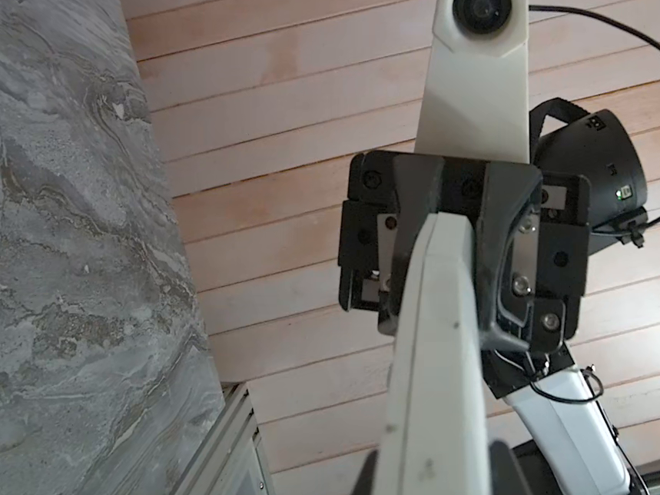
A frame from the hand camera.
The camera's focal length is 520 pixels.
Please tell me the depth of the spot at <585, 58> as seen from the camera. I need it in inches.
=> 26.6 inches.
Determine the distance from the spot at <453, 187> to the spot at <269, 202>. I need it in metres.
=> 0.618 metres.
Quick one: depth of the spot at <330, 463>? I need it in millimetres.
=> 884 millimetres.
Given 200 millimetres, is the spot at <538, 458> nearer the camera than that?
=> No.
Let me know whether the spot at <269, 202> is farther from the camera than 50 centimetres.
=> Yes.
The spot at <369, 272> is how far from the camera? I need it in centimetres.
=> 21.4 centimetres.
